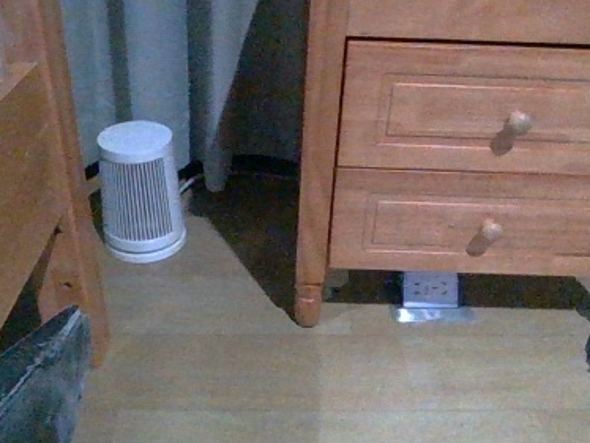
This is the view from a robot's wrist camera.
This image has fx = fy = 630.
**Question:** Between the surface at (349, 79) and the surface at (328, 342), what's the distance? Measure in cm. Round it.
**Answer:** 36cm

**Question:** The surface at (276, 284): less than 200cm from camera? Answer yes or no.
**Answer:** Yes

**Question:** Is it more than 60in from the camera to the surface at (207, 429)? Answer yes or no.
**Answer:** No

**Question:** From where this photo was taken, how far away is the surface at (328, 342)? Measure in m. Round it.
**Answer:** 0.85m

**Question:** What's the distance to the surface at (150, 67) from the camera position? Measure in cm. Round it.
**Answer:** 100cm

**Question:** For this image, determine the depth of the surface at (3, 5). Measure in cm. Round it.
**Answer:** 52cm

